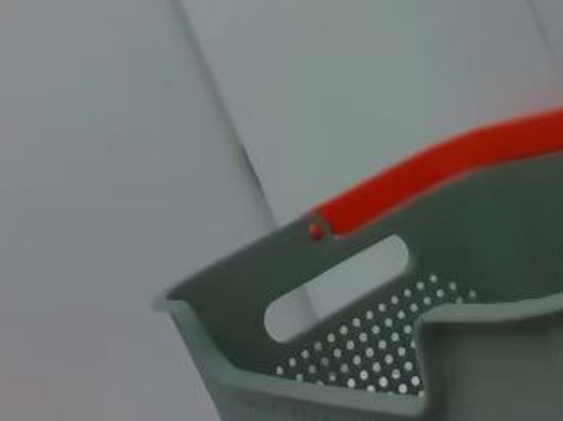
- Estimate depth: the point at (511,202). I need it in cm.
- It's roughly 68.4 cm from the lens.
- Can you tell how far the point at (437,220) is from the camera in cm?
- The point at (437,220) sits about 69.9 cm away.
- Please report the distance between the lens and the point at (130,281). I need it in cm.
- Its depth is about 95.0 cm.
